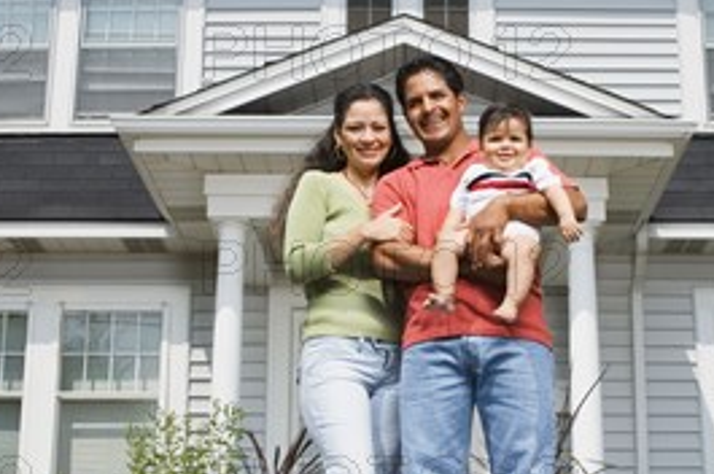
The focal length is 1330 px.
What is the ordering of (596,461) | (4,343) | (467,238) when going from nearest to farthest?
(467,238), (596,461), (4,343)

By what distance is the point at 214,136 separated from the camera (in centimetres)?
925

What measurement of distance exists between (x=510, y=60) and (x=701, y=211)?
201cm

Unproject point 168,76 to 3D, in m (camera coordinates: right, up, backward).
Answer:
(-1.60, 1.36, -11.69)

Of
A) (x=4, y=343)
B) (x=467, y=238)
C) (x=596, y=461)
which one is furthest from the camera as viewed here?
(x=4, y=343)

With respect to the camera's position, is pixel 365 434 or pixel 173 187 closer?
pixel 365 434

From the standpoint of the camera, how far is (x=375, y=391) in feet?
13.4

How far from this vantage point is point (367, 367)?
4035 millimetres

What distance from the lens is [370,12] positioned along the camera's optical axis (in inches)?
473

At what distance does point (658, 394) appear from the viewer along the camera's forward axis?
33.7 feet

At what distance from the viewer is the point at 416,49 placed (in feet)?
32.9

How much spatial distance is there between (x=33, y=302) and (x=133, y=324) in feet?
2.62

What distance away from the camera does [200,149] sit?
9277mm

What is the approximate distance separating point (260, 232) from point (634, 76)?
389 centimetres

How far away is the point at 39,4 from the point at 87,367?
339 centimetres

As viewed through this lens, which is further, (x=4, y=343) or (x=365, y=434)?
(x=4, y=343)

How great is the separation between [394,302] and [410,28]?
6.07m

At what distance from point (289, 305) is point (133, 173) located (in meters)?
1.70

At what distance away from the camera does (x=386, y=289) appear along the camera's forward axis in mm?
4147

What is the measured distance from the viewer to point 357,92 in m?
4.35

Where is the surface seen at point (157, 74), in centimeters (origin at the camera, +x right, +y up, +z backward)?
(-169, 138, -1171)

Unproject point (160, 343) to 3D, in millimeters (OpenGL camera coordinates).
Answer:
(-1543, -843, -10613)

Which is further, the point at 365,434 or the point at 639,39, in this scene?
the point at 639,39
